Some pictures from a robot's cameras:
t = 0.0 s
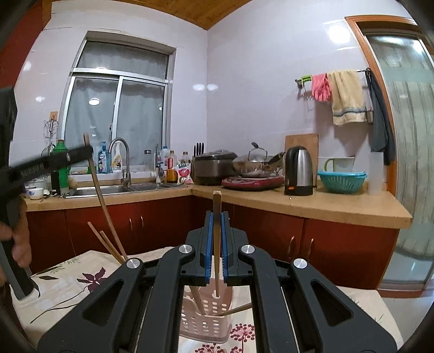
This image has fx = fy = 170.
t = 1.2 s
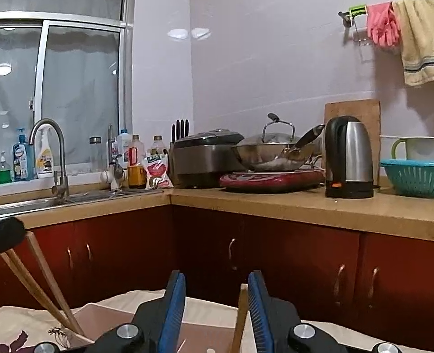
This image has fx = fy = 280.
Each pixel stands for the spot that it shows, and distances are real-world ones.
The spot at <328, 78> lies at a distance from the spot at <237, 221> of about 78.6 cm.
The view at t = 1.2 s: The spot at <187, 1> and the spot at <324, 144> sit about 171.5 cm from each other.
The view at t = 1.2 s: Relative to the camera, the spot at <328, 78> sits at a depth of 111.5 cm.
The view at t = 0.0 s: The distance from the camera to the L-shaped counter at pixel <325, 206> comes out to 49.0 cm.
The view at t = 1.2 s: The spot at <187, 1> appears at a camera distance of 178.8 cm.
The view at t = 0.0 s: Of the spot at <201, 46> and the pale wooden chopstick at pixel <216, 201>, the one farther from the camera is the spot at <201, 46>.
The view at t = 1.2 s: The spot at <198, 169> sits 113.2 cm from the camera.
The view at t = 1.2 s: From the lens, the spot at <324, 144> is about 72.1 cm away.
